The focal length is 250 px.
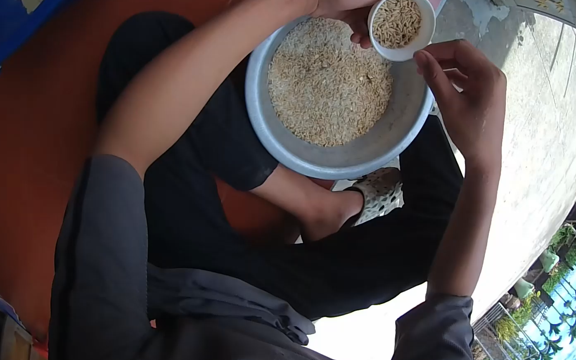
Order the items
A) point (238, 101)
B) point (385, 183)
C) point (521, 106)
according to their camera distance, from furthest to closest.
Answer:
point (521, 106) > point (385, 183) > point (238, 101)

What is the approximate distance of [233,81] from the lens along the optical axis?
293 mm

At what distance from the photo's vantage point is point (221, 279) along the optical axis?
0.39 m

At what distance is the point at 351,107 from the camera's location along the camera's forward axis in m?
0.40

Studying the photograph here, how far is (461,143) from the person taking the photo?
20.2cm

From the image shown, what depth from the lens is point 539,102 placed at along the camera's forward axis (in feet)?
3.07

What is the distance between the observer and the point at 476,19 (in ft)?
2.04

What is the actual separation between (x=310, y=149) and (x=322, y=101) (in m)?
0.08

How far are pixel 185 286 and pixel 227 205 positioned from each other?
0.568ft

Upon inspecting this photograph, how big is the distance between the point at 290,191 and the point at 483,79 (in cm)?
33.2

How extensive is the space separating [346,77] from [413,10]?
0.17m

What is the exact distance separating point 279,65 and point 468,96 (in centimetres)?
26.1

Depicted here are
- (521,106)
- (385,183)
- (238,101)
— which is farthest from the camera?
(521,106)

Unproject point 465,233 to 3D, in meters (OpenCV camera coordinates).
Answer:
(0.214, 0.070, 0.250)

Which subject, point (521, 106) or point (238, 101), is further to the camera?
point (521, 106)

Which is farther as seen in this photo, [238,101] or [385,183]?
[385,183]

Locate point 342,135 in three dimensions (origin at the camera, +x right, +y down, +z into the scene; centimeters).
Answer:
(9.5, -7.7, 43.2)

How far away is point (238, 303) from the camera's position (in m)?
0.38

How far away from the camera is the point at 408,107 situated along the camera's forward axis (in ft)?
1.28

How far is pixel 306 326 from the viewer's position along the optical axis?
0.44 meters

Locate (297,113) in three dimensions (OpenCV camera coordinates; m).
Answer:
(0.014, -0.104, 0.390)

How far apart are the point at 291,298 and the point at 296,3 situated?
0.46 meters
